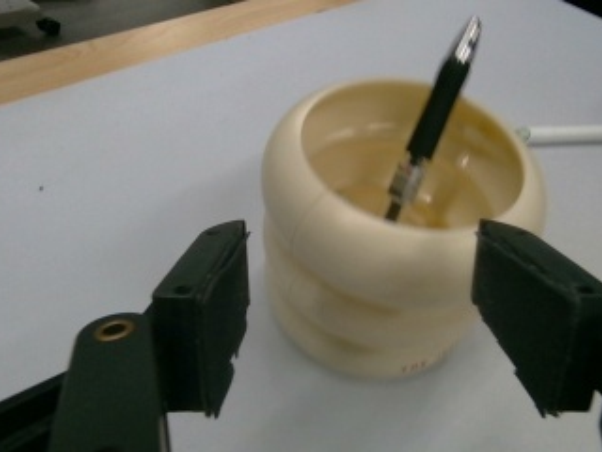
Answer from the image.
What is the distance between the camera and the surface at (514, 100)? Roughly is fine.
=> In camera coordinates, the surface at (514, 100) has a depth of 13 in.
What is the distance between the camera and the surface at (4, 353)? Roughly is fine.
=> In camera coordinates, the surface at (4, 353) has a depth of 7 in.
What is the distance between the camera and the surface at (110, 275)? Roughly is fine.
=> In camera coordinates, the surface at (110, 275) has a depth of 8 in.
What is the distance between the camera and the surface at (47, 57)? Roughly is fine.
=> In camera coordinates, the surface at (47, 57) has a depth of 15 in.
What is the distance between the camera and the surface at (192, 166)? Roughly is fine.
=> In camera coordinates, the surface at (192, 166) has a depth of 10 in.
